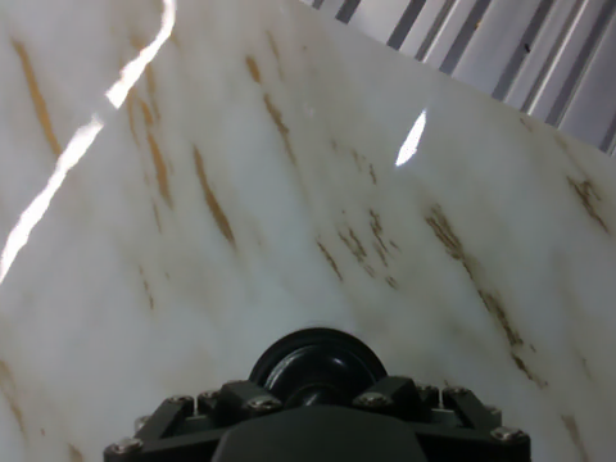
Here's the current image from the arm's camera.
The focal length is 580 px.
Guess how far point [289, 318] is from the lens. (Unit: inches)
about 14.3 in
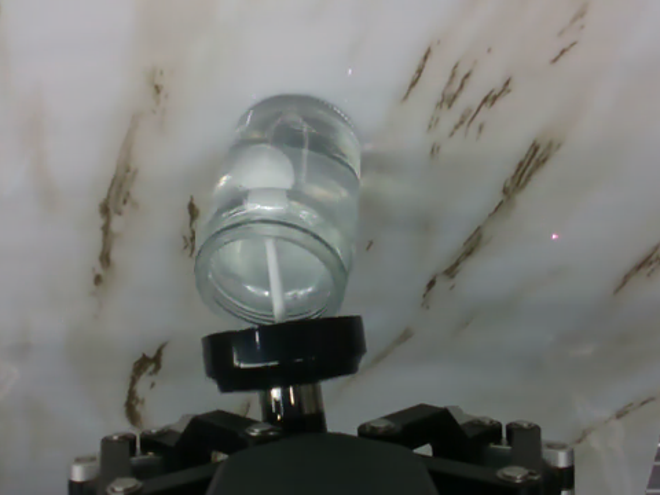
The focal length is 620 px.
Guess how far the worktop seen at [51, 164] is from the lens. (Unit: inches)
about 13.1 in
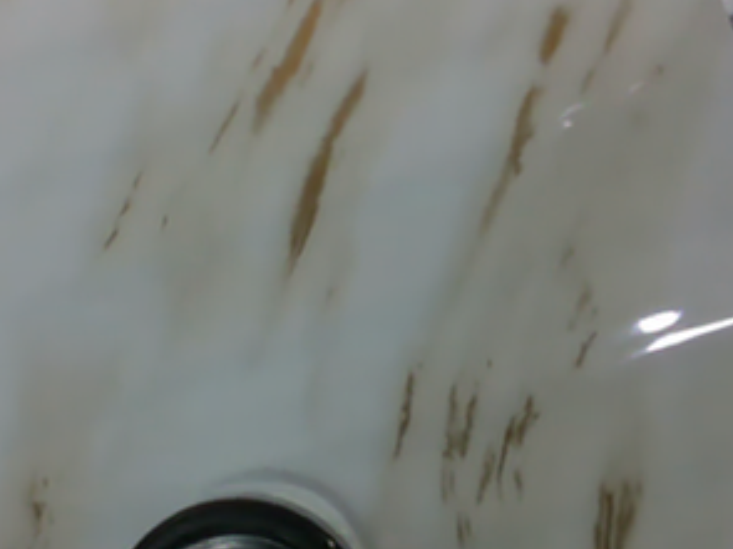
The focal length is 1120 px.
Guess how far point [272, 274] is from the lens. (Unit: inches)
about 14.7 in
